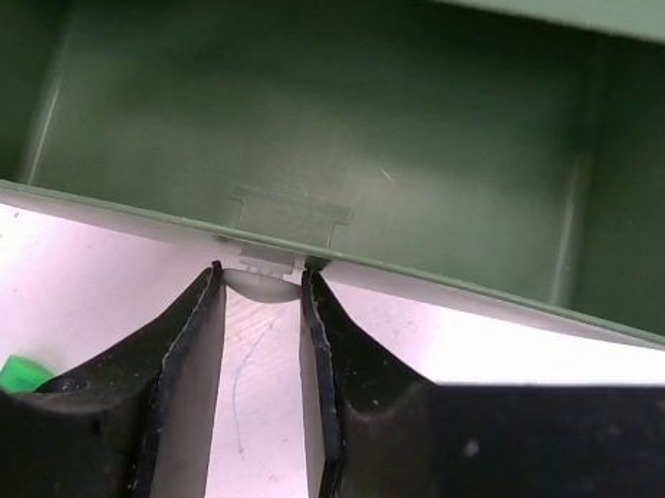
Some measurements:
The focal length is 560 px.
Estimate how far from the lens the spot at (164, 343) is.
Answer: 9.3 cm
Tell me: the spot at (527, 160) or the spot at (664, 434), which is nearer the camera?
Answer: the spot at (664, 434)
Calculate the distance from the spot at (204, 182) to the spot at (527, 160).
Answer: 10.1 cm
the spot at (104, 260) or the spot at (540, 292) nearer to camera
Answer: the spot at (540, 292)
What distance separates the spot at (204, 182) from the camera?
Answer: 17.3 cm
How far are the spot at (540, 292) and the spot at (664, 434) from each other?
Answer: 14.7 cm
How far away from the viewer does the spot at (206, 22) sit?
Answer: 18.1 cm
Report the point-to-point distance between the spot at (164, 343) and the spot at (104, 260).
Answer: 25.0 cm
